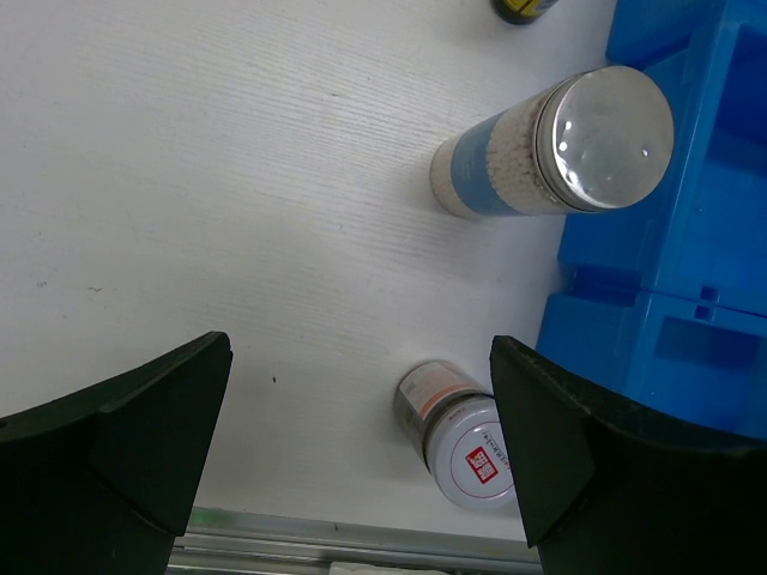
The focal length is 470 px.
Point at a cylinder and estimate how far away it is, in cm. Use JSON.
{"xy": [587, 144], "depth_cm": 18.5}
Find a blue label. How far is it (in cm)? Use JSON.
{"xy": [470, 174], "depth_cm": 25.9}
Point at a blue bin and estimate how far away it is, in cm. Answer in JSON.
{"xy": [686, 358], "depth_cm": 38.6}
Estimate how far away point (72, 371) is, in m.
0.298
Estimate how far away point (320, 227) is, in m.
0.316
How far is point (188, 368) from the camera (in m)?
0.120
